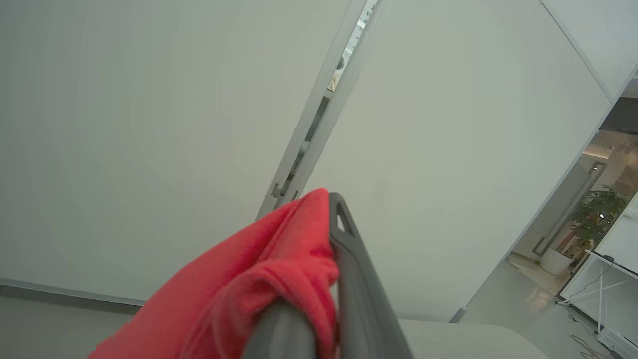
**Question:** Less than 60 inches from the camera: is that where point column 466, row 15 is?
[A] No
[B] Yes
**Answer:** B

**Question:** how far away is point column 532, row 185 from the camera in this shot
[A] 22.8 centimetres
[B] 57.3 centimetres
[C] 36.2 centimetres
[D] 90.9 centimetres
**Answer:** D

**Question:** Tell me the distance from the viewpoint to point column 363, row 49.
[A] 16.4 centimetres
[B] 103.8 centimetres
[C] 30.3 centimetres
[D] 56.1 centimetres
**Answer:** D

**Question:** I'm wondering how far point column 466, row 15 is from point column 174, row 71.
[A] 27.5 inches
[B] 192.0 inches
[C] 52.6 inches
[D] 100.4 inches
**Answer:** A

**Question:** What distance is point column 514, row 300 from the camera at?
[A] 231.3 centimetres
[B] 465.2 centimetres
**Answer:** A

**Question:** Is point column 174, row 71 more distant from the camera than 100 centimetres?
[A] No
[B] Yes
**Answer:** A

